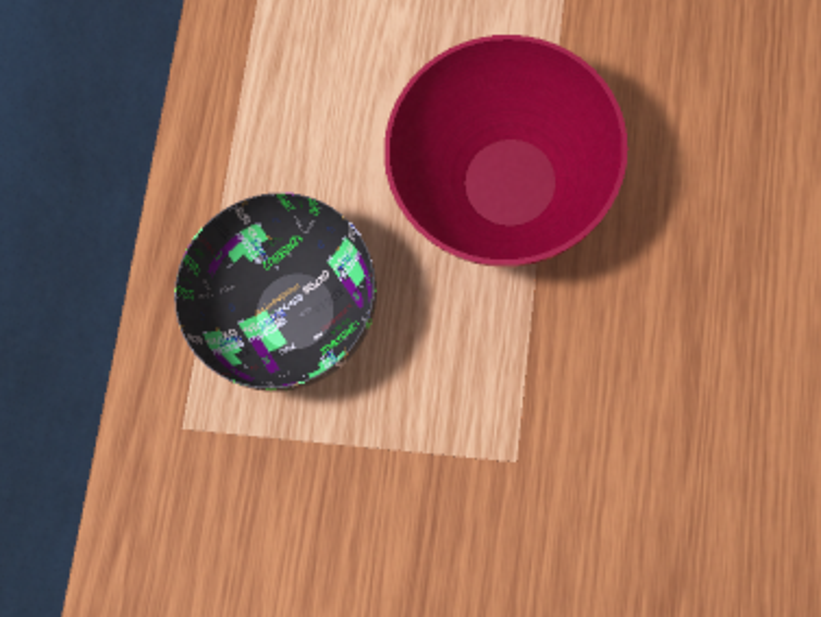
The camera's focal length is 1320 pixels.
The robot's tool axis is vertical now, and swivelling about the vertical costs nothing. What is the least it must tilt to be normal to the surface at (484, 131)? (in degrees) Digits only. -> 46
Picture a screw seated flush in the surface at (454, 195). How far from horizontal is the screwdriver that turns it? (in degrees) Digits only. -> 43
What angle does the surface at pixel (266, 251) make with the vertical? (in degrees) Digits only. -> 46
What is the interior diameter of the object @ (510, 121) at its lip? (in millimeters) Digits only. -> 199
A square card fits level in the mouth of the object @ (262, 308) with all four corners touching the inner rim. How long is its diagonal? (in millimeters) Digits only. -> 166
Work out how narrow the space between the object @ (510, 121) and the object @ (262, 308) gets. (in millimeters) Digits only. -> 41
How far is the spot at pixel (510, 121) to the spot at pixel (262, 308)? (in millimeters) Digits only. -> 283
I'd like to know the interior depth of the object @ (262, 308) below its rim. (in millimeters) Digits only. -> 88
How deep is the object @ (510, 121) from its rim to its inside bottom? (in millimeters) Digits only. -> 97
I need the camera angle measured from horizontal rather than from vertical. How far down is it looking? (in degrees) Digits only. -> 76
